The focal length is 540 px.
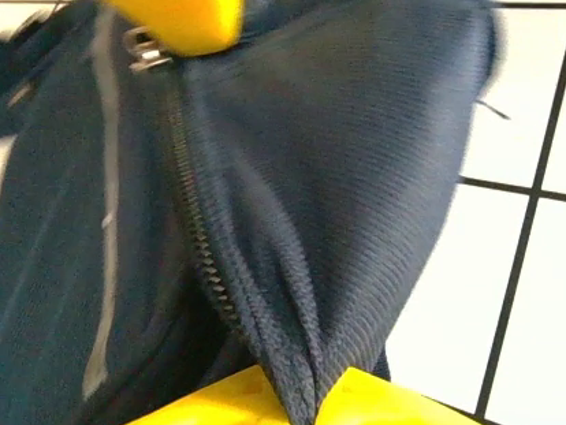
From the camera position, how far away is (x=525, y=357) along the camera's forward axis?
0.709 ft

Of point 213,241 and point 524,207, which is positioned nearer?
point 213,241

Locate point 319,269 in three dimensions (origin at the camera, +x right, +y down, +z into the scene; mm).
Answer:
(6, 9, 90)

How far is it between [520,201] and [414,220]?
16.5 centimetres

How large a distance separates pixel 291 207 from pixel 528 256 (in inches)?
6.50

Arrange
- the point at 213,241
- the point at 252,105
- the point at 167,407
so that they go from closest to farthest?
1. the point at 167,407
2. the point at 213,241
3. the point at 252,105

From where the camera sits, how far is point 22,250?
0.818 ft

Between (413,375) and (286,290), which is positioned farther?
(413,375)

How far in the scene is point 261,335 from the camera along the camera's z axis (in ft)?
0.275

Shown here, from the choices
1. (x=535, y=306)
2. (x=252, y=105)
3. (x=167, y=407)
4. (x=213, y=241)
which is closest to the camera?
(x=167, y=407)

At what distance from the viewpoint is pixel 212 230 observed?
96mm

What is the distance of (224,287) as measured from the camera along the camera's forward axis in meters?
0.091

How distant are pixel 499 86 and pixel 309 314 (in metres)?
0.217

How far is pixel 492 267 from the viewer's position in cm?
23.3

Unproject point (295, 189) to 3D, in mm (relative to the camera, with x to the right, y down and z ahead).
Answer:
(2, -4, 102)

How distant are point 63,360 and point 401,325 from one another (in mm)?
141

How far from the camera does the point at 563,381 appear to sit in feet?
0.681

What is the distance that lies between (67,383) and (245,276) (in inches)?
5.70

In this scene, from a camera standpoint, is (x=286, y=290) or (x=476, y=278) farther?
(x=476, y=278)

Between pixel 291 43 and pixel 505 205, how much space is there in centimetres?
15.5

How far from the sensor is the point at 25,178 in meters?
0.272

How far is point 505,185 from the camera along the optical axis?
9.57 inches

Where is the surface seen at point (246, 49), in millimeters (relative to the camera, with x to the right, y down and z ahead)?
(-9, -40, 132)
